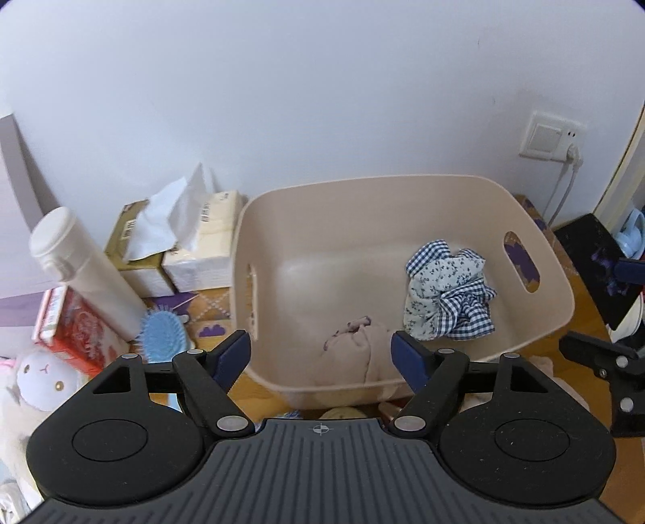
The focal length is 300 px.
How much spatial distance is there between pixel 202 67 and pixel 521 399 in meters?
0.42

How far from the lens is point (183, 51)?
0.909 feet

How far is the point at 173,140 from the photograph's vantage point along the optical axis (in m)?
0.37

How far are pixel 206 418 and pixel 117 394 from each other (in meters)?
0.03

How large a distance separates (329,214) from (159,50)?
32.1 centimetres

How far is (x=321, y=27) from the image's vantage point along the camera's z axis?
25.7 cm

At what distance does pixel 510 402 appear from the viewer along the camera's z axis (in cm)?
6.2

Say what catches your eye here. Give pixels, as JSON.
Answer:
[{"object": "white plush toy", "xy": [36, 379]}, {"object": "tall white cylindrical flask", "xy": [81, 270]}]

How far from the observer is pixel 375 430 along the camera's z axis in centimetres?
5.9

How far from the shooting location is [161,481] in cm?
3.9

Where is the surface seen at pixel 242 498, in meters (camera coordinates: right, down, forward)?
(-0.014, 0.040, 0.039)

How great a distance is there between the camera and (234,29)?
0.852ft

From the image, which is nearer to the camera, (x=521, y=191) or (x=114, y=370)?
(x=114, y=370)

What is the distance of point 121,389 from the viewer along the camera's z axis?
7.5 centimetres

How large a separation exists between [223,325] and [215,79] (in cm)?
30.8

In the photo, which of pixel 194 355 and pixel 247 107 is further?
pixel 247 107

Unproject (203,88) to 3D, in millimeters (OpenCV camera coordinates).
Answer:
(-158, -231, 317)

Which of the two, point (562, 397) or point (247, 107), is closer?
point (562, 397)
